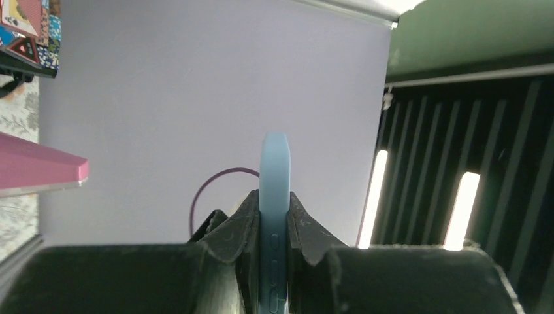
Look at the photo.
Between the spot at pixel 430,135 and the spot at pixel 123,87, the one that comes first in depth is the spot at pixel 123,87.
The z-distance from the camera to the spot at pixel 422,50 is 6.0 ft.
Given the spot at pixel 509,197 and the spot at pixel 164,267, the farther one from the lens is the spot at pixel 509,197.
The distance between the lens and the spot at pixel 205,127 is 2.6 ft.
